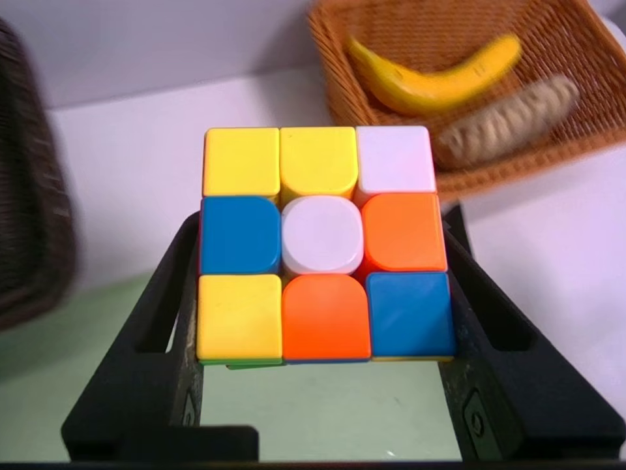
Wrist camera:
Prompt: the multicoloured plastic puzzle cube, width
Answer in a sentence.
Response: Width-wise, the multicoloured plastic puzzle cube comes in at 2 inches.

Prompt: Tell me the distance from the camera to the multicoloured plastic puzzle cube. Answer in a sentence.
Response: The distance between the camera and the multicoloured plastic puzzle cube comes out to 4 inches.

